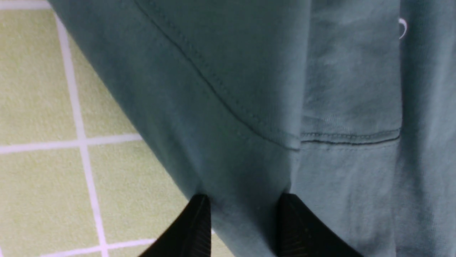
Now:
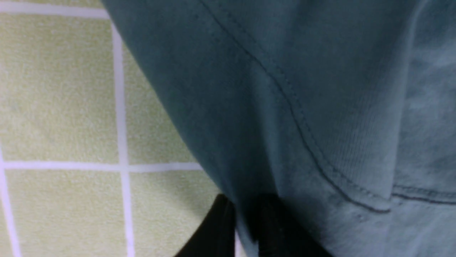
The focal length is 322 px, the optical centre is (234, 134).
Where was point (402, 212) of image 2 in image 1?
[331, 157]
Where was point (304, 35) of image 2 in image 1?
[224, 9]
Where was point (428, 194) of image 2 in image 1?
[349, 138]
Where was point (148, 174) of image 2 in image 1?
[105, 145]
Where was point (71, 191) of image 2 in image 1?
[36, 170]
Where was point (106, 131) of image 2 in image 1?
[62, 110]
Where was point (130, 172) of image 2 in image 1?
[88, 145]
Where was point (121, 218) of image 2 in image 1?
[86, 190]
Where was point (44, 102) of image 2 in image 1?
[2, 89]
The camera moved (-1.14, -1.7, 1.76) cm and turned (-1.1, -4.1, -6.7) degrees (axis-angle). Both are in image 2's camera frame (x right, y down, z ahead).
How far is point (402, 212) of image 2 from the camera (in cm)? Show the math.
Match in image 1: (331, 157)
Lens distortion: small
Corrected for the turn = (331, 157) rotated by (1.1, 4.1, 6.7) degrees = (353, 164)
Parallax in x = 353 − 402 = -49 px
Pixels from centre = 353 − 234 = 119 px
Depth = (focal length × move right − pixels from centre × move ahead) / parallax = (322 × (-1.14) − 119 × 1.76) / (-49) = (-367.08 − 209.44) / (-49) = -576.52 / (-49) = 11.8 cm
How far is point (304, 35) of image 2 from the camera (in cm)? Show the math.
Match in image 1: (224, 9)
Lens distortion: small
Corrected for the turn = (224, 9) rotated by (1.1, 4.1, 6.7) degrees = (262, 3)
Parallax in x = 262 − 304 = -42 px
Pixels from centre = 262 − 234 = 28 px
Depth = (focal length × move right − pixels from centre × move ahead) / parallax = (322 × (-1.14) − 28 × 1.76) / (-42) = (-367.08 − 49.28) / (-42) = -416.36 / (-42) = 9.9 cm
